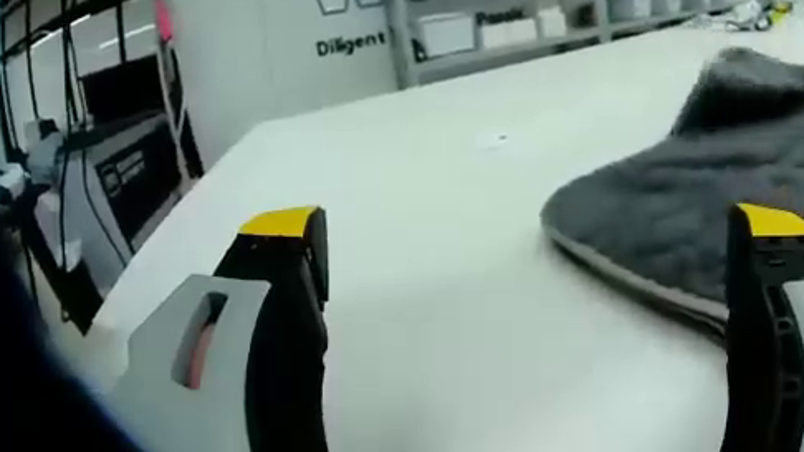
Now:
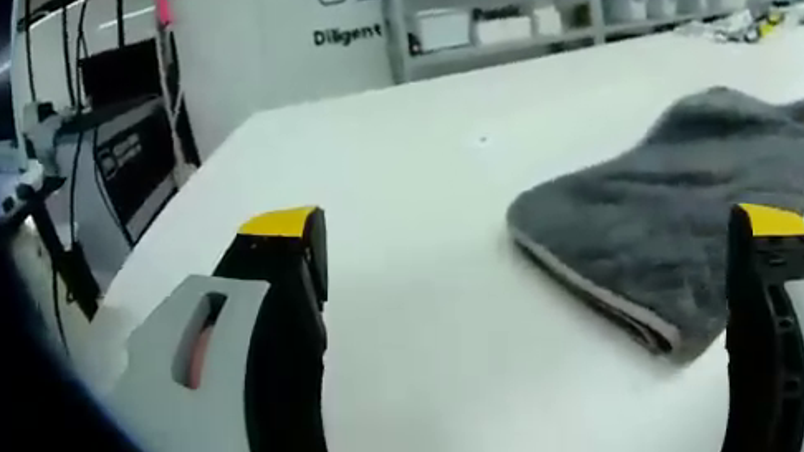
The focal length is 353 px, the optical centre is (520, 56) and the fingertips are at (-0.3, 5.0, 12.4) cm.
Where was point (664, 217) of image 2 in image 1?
[718, 202]
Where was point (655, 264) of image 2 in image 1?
[721, 253]
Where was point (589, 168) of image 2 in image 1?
[625, 159]
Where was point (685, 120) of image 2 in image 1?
[717, 97]
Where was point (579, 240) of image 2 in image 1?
[631, 236]
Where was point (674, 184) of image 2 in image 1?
[719, 167]
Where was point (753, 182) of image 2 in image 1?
[799, 160]
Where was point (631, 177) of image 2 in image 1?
[673, 164]
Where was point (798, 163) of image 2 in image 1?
out of view
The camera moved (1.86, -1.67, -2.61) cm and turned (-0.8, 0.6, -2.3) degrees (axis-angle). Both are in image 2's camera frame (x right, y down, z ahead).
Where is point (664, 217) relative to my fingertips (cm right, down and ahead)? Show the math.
Match in image 1: (718, 202)
Lens distortion: too large to triangulate
Depth ≈ 20.7 cm
Right of the camera ≈ 9.8 cm
Down from the camera ≈ 11.0 cm
From the fingertips = (right, down, depth) - fingertips = (9.8, 11.0, 20.7) - (-0.3, 5.0, 12.4) = (10.1, 6.0, 8.3) cm
Would closing now pinch that exact spot? no
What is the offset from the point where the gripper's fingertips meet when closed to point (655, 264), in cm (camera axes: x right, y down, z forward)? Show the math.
Match in image 1: (721, 253)
Lens distortion: too large to triangulate
Depth ≈ 16.6 cm
Right of the camera ≈ 7.8 cm
Down from the camera ≈ 11.9 cm
From the fingertips = (right, down, depth) - fingertips = (7.8, 11.9, 16.6) - (-0.3, 5.0, 12.4) = (8.1, 6.9, 4.2) cm
Would closing now pinch that exact spot? no
